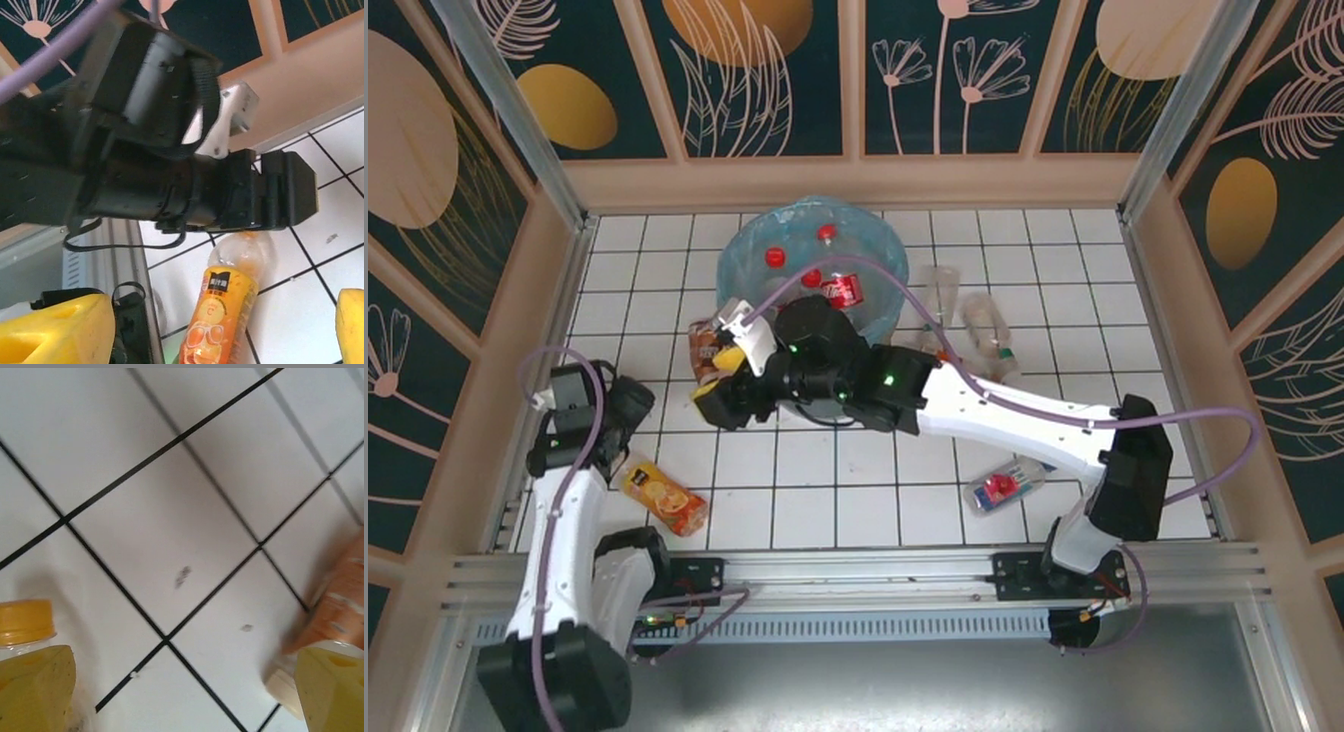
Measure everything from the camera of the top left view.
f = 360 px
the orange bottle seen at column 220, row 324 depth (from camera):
341 mm.
